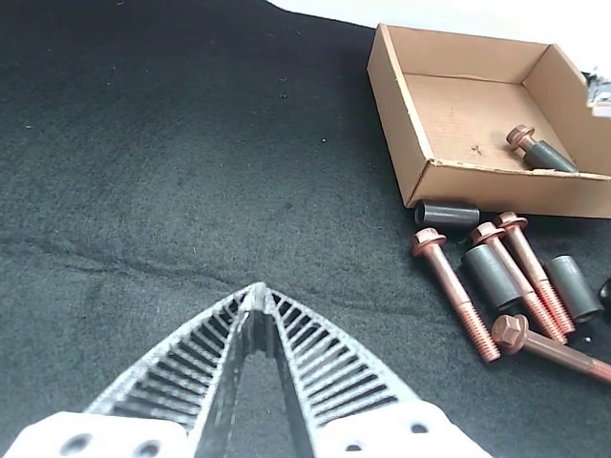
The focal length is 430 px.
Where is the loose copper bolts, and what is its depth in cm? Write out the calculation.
Position in the image: (456, 293)
Endpoints: (419, 232), (500, 356)
Size in pixels = √((500 - 419)² + (356 - 232)²) = 148 px
True size ≈ 7.0 cm
Depth = focal length · true size / size in pixels = 430 · 7.0 / 148 = 20.3 cm
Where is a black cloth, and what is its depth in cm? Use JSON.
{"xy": [144, 144], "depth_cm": 26.5}
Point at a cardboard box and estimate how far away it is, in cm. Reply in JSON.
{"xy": [496, 188], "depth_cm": 25.3}
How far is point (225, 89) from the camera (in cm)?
30.9
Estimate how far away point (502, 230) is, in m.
0.246
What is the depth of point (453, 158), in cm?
29.4
